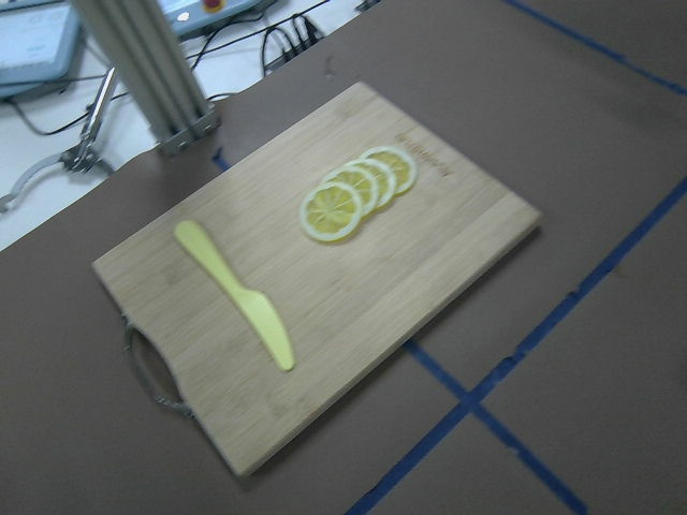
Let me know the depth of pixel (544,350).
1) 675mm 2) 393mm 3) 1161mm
2
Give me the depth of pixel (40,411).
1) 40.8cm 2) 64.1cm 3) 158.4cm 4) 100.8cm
1
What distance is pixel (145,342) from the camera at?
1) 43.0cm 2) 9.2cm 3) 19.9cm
1
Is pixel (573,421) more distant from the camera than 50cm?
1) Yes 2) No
2
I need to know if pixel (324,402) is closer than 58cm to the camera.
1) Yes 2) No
1
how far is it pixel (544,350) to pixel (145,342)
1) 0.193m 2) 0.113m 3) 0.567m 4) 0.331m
4
